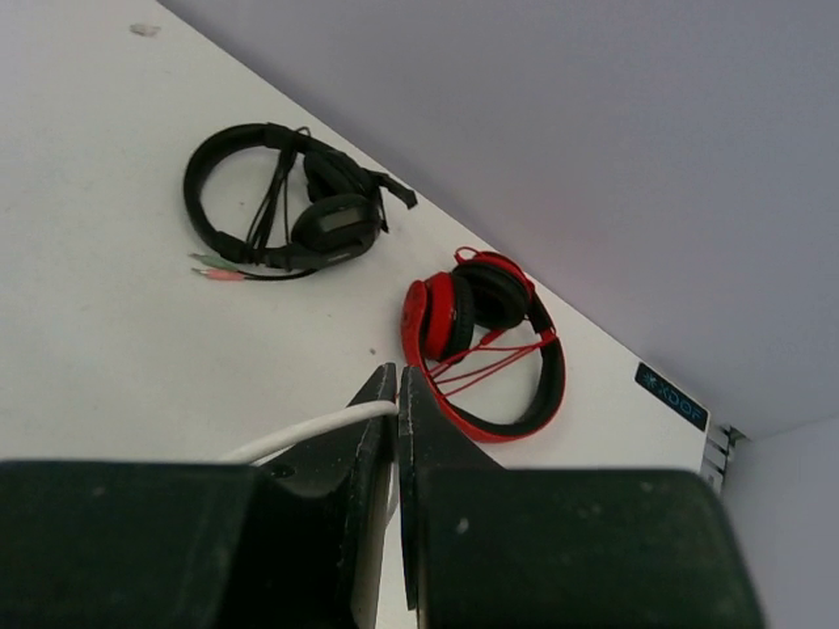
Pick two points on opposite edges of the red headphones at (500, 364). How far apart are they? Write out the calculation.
Actual span ≈ 17.9 cm
Endpoints: (435, 276), (545, 424)
Apparent span = √((545 − 435)² + (424 − 276)²) = 184 px
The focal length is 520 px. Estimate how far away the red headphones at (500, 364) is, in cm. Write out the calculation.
Distance = focal length × actual span / apparent span = 520 × 17.9 / 184 = 50.6 cm
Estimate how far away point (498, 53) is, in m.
0.473
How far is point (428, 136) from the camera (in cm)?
57.6
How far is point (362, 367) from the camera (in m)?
0.498
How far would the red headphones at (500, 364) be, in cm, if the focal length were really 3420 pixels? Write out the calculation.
Distance = focal length × actual span / apparent span = 3420 × 17.9 / 184 = 332.7 cm
